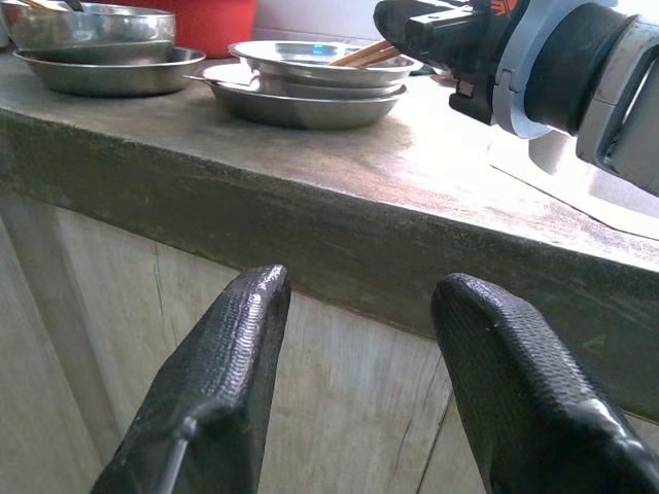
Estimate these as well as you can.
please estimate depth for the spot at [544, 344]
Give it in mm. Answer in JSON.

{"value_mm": 67}

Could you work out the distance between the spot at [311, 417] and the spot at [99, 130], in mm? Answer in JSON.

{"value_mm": 292}

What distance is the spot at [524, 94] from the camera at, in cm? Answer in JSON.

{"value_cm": 17.1}

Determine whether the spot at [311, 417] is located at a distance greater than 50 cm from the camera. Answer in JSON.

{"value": false}

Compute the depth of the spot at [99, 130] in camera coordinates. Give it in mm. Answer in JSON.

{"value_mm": 300}

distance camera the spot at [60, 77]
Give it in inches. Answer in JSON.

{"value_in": 14.4}

